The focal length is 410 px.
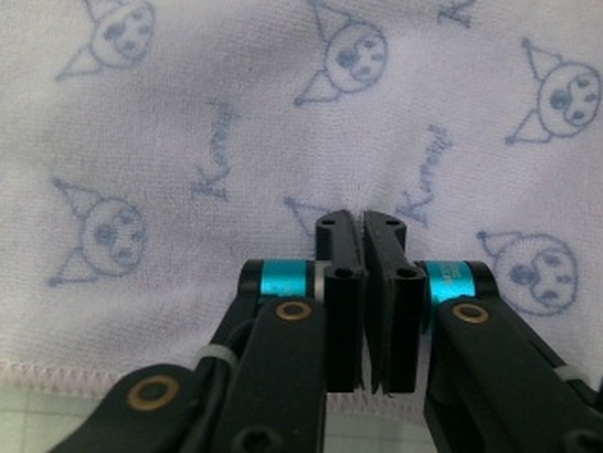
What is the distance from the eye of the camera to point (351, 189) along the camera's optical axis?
10.2 cm

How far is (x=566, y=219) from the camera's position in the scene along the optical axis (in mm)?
119

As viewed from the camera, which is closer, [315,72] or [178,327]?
[178,327]

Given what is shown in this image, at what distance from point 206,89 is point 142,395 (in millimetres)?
68

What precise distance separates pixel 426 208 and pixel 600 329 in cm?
5.7

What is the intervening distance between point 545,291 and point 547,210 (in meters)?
0.03

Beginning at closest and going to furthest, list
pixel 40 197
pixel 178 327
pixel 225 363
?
pixel 225 363, pixel 178 327, pixel 40 197

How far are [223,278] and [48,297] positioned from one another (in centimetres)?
5.5

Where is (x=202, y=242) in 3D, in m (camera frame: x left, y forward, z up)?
(0.023, 0.098, -0.004)

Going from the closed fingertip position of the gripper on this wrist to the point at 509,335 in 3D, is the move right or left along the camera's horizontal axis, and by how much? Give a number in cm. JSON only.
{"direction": "right", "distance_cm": 2.0}

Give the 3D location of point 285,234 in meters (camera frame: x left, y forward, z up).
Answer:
(0.004, 0.100, -0.002)

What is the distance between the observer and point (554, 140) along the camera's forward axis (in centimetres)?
12.0

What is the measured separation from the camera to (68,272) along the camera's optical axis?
0.12m

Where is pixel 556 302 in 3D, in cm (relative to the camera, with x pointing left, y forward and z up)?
(-6.5, 10.1, -2.0)

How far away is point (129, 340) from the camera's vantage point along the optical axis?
10.7 cm

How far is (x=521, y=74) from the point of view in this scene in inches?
4.72

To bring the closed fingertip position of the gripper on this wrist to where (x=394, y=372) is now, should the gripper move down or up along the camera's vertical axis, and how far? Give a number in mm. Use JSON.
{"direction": "down", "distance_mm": 22}

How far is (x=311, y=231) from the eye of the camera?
0.332ft

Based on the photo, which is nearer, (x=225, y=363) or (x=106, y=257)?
(x=225, y=363)

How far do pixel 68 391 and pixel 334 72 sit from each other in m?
0.12

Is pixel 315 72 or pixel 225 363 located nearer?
pixel 225 363

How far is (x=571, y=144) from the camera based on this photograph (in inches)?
4.70

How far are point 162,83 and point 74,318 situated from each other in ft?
0.22

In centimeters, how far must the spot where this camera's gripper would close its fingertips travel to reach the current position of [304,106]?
4.6

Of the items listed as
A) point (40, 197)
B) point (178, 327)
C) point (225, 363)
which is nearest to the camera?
point (225, 363)

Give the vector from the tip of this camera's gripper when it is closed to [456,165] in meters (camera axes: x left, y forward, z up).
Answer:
(-0.033, 0.008, 0.026)

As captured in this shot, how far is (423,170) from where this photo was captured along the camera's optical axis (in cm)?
10.7
